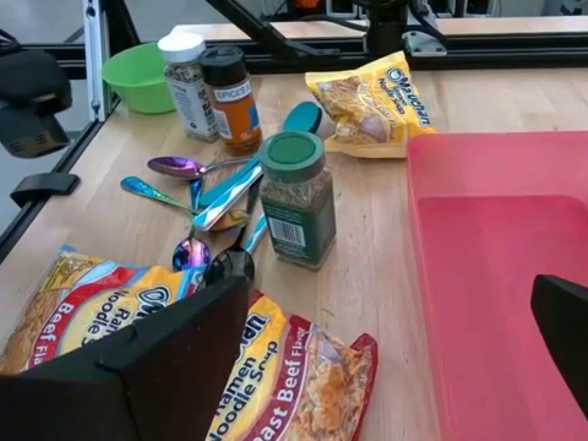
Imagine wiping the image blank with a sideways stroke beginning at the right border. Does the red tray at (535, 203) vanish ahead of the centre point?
yes

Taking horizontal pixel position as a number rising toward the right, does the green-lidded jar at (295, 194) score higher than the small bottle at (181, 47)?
yes

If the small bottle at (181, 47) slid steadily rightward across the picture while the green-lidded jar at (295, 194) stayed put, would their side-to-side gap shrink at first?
yes

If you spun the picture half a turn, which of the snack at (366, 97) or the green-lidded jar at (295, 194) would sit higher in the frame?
the green-lidded jar

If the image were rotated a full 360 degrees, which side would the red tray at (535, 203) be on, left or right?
right

